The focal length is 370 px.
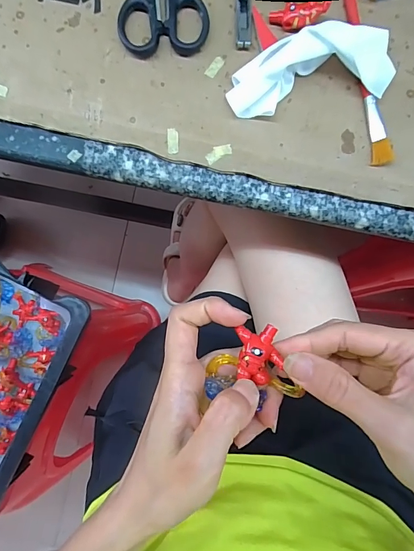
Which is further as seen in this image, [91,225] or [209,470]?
[91,225]

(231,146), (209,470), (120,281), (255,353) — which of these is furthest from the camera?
(120,281)

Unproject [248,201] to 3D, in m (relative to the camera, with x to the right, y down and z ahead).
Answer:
(0.031, -0.055, 0.274)

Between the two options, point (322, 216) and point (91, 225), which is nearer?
point (322, 216)

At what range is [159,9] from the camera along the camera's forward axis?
27.2 cm

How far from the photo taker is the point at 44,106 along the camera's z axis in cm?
27.0

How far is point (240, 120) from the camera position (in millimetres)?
268

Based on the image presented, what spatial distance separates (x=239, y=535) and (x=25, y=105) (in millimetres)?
353

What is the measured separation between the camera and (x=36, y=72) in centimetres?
27.2

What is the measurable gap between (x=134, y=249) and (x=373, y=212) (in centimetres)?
82.4

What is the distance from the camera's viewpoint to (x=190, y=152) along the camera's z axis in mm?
267

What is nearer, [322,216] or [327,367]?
[327,367]

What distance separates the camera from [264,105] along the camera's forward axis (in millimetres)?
260

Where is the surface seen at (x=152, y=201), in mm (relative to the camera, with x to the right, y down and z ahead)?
(-155, -212, 1042)

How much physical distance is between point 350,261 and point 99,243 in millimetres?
658

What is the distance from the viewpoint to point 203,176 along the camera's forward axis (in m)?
0.273

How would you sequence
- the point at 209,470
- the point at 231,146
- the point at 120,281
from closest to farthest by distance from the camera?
the point at 209,470, the point at 231,146, the point at 120,281

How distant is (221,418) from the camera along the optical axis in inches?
7.30

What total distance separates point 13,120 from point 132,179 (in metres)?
0.097

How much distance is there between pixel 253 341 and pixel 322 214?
11.9 cm

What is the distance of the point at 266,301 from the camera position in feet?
1.278

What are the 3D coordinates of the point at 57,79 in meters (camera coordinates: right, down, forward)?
(-0.111, -0.146, 0.271)

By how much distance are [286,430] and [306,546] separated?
0.091 meters
